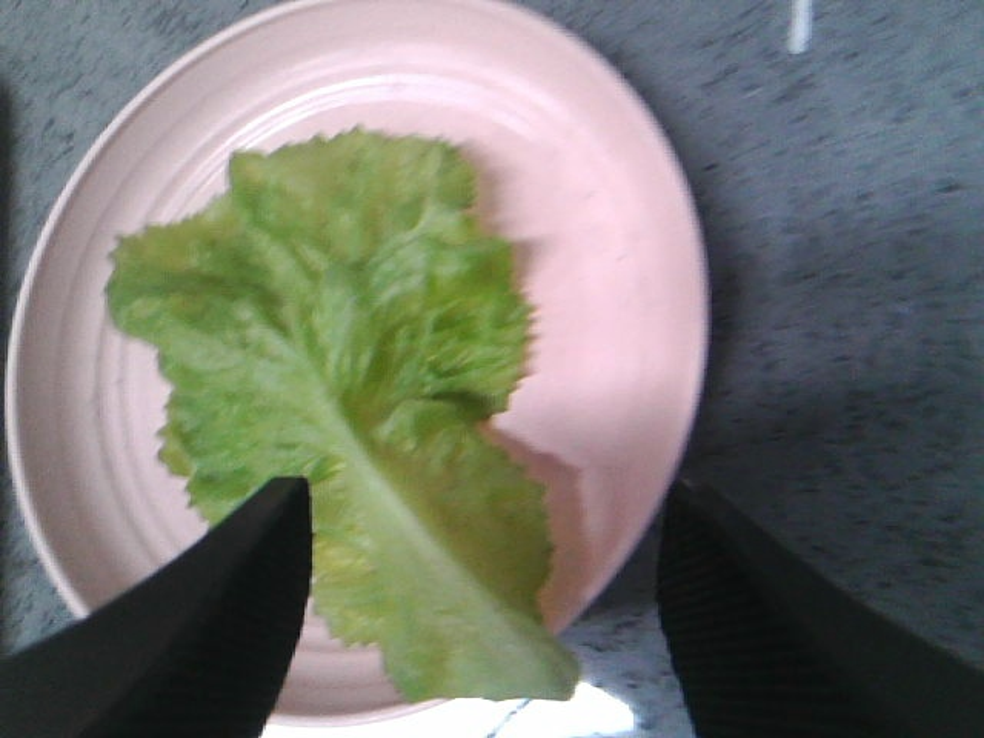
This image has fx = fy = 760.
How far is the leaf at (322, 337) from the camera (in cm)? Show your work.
Actual span: about 14.2 cm
Edges: (296, 145), (364, 641)
Span in pixels = sqrt((364 - 296)^2 + (641 - 145)^2) = 501 px
Depth = focal length * actual span / span in pixels = 760 * 14.2 / 501 = 21.5 cm
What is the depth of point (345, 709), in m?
0.19
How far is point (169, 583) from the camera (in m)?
0.08
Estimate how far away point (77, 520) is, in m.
0.21
